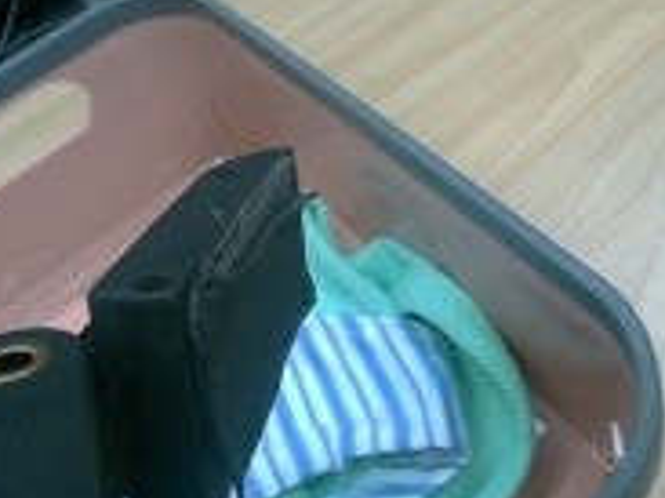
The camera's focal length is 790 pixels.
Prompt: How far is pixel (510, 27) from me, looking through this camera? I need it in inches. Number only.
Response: 14.6

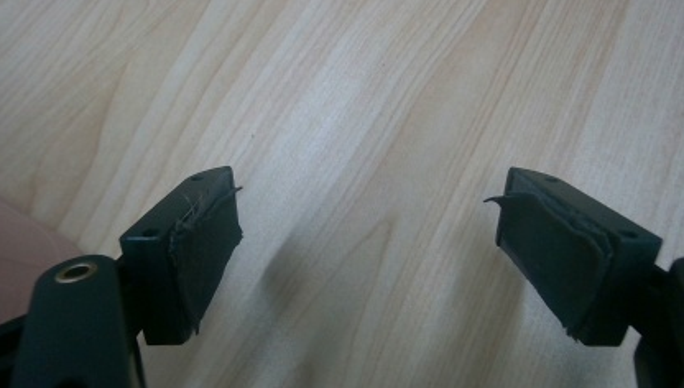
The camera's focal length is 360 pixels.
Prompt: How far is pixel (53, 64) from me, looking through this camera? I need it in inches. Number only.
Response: 6.5

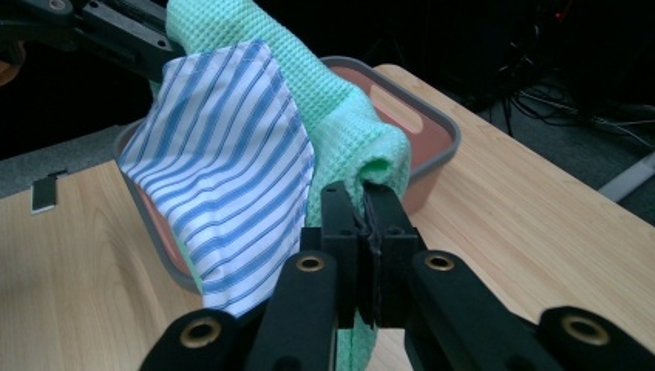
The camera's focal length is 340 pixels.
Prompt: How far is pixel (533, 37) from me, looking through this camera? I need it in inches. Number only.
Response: 60.3

